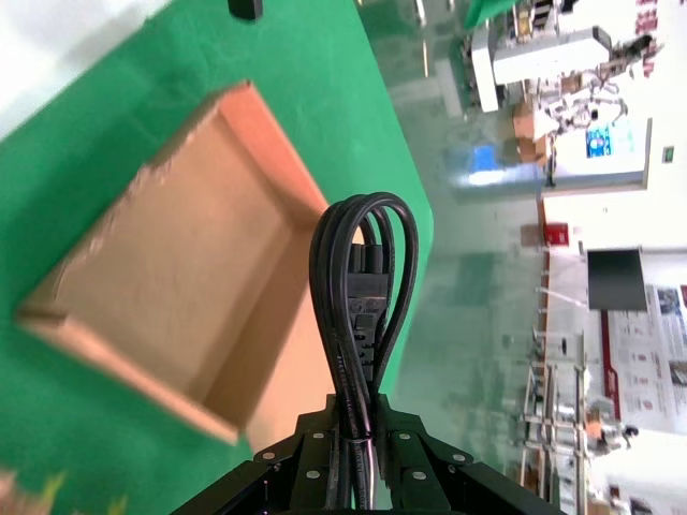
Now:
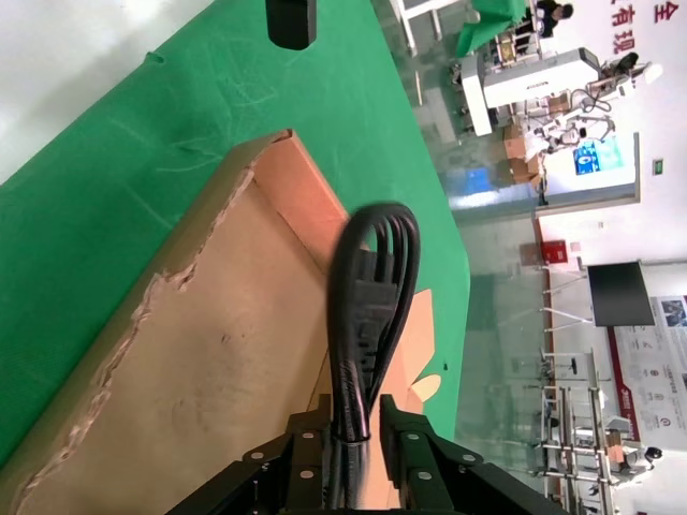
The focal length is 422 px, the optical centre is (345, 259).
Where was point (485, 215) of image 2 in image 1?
[487, 192]
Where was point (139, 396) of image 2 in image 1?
[130, 253]
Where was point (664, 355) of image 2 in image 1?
[654, 342]
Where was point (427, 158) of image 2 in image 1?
[397, 121]
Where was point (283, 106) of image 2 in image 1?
[254, 65]
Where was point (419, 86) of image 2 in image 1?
[426, 57]
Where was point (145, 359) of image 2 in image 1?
[136, 230]
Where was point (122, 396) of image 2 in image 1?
[120, 250]
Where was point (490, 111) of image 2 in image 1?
[498, 87]
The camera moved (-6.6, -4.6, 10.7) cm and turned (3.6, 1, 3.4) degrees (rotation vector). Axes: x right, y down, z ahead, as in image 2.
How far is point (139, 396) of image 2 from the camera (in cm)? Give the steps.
In image 1: (130, 253)
Lens distortion: small
With the camera's turn undone = (130, 253) rotated by (-3.6, -1, -3.4) degrees = (121, 293)
Disparity in y = 293 - 396 = -103 px
Pixels from centre = 293 - 259 = 34 px
Depth = (focal length * move down - pixels from centre * move ahead) / disparity = (422 * (-4.6) - 34 * 10.7) / (-103) = (-1941.2 - 363.8) / (-103) = -2305 / (-103) = 22.4 cm
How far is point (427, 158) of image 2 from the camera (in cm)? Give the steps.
In image 1: (397, 121)
Lens distortion: small
With the camera's turn undone = (397, 121) rotated by (-3.6, -1, -3.4) degrees = (381, 147)
Disparity in x = 381 - 427 = -46 px
Pixels from centre = 381 - 345 = 36 px
Depth = (focal length * move right - pixels from centre * move ahead) / disparity = (422 * (-6.6) - 36 * 10.7) / (-46) = (-2785.2 - 385.2) / (-46) = -3170.4 / (-46) = 68.9 cm
